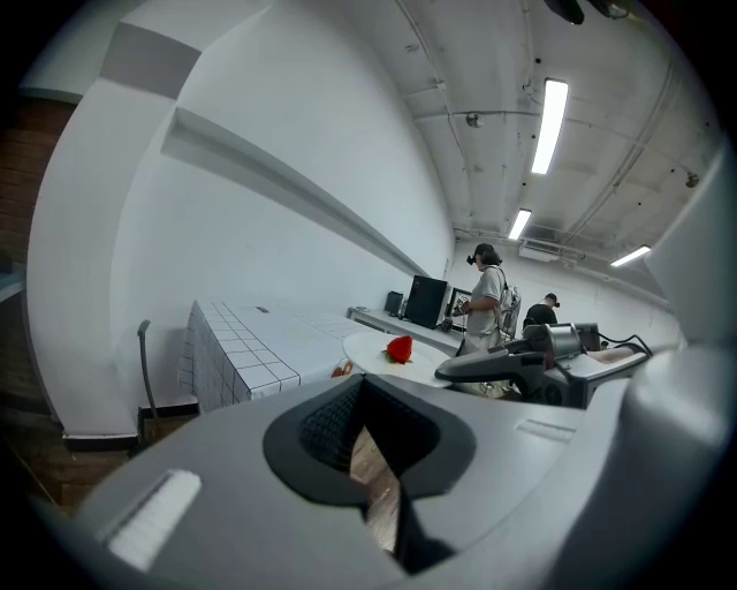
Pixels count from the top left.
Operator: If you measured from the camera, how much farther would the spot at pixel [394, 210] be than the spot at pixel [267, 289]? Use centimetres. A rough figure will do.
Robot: 70 cm.
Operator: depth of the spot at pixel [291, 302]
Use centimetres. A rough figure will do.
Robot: 94 cm.
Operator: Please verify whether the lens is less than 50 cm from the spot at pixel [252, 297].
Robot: No.
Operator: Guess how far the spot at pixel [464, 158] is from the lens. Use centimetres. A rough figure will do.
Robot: 218 cm.
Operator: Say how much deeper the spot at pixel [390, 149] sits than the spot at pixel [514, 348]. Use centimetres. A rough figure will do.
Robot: 113 cm.
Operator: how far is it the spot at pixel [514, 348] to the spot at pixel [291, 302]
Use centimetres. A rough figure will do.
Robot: 98 cm.
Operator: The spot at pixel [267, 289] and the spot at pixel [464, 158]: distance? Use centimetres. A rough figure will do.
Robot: 331 cm.
